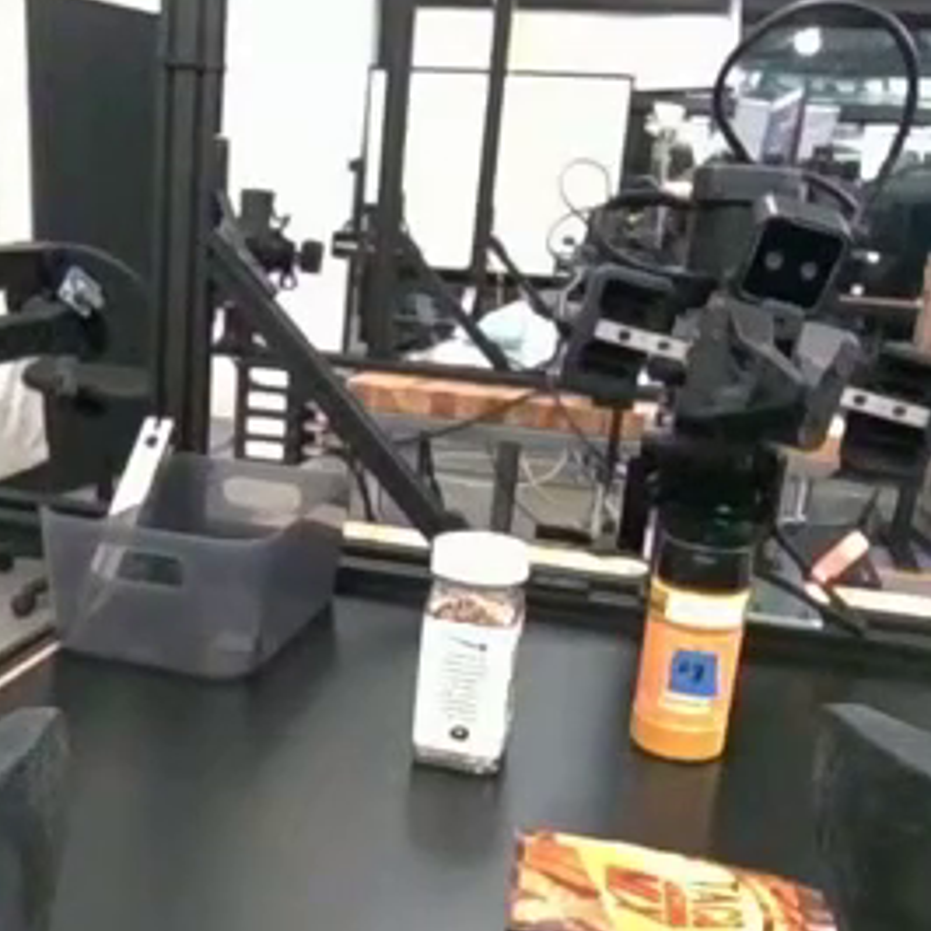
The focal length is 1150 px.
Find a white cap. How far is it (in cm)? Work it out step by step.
Pixel: (477, 558)
Endpoints: (432, 560), (530, 560)
Span in pixels = 530 − 432 = 98 px
Actual span ≈ 4.5 cm
Distance from the camera = focal length × actual span ÷ span in pixels = 1150 × 4.5 ÷ 98 = 52.8 cm
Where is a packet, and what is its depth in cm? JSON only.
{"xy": [649, 901], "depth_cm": 42.4}
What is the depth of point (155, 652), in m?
0.630
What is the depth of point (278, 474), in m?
0.787
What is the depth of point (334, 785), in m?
0.524
